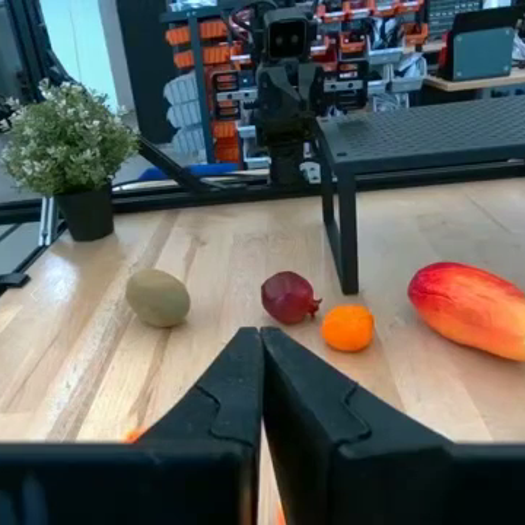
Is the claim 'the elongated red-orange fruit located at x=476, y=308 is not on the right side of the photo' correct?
no
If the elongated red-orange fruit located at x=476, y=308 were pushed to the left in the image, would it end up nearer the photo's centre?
yes
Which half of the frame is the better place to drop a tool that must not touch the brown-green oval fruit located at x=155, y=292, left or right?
right
